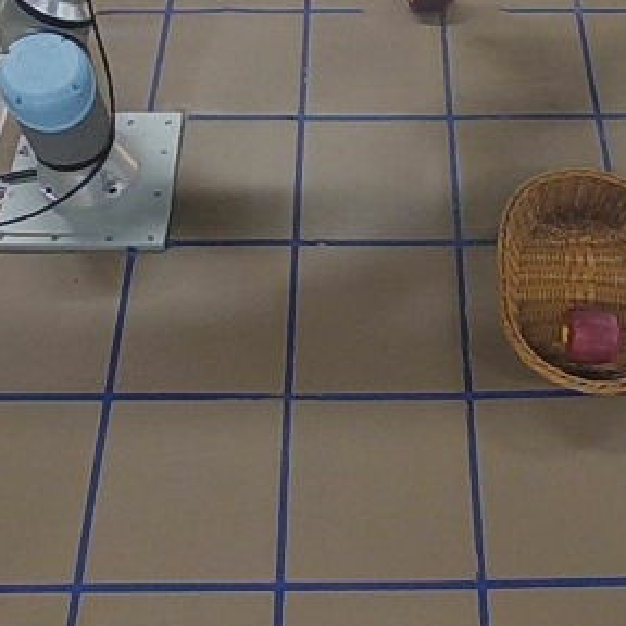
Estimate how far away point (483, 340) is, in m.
1.099
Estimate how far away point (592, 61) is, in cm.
135.3
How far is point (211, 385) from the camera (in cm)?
107.1
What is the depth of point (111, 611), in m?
0.933
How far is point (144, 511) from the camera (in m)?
0.988
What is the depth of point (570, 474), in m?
1.006
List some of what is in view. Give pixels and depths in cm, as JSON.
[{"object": "red apple with yellow spot", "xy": [590, 337], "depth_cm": 100.8}]
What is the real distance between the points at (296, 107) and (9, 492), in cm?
70.9
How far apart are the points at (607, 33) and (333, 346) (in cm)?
75.4
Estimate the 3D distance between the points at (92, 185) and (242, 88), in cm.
31.5
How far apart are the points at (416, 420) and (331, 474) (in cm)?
13.0
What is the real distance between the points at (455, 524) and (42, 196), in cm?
75.6
